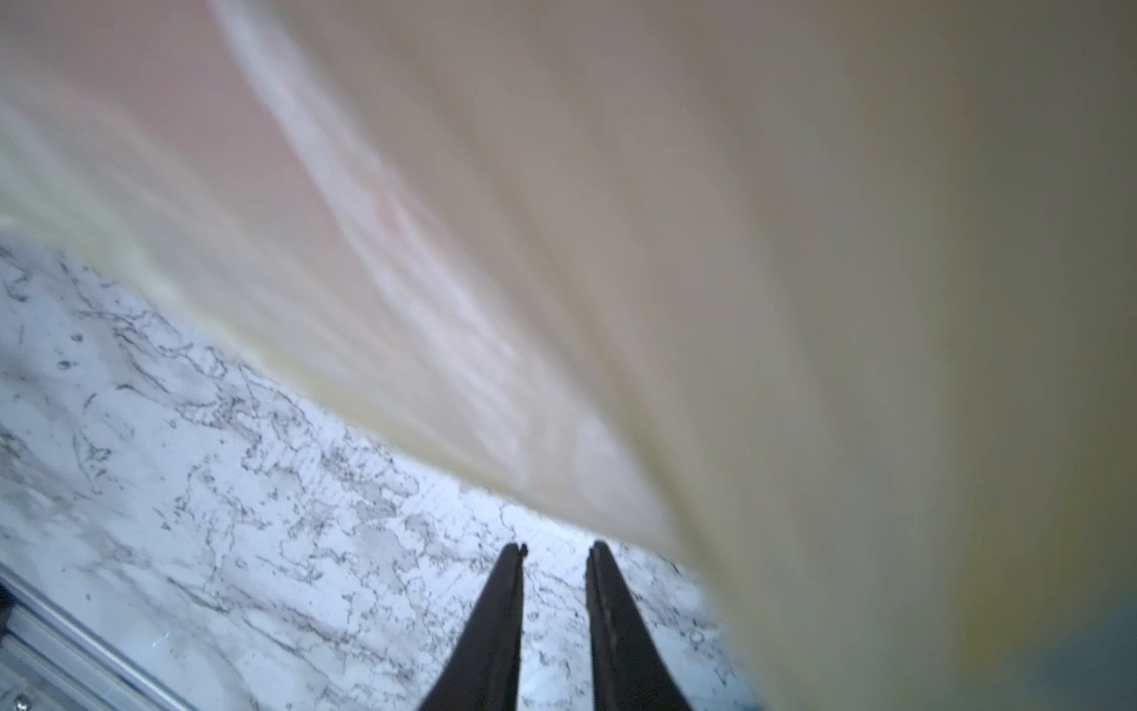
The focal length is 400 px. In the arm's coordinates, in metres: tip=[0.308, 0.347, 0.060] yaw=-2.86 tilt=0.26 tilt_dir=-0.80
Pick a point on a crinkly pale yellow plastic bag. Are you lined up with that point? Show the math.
Crinkly pale yellow plastic bag: pixel (708, 268)
Spot straight below the gripper: (574, 466)
Error right in the picture ≈ 0.040 m
Error up in the picture ≈ 0.066 m
Picture right, in the arm's axes = (cos(yaw), sin(yaw)) = (cos(-2.86), sin(-2.86)) = (-0.961, -0.278)
Picture up, in the arm's axes = (-sin(yaw), cos(yaw)) = (0.278, -0.961)
Move = error right × picture right + error up × picture up = 0.040 × (-0.961, -0.278) + 0.066 × (0.278, -0.961) = (-0.020, -0.075) m
Goal = tip + move = (0.308, 0.347) + (-0.020, -0.075) = (0.288, 0.272) m
Length of the move = √((-0.020)² + (-0.075)²) = 0.078 m
Lined up (within 0.02 m)? 0.078 ≥ 0.02, so no
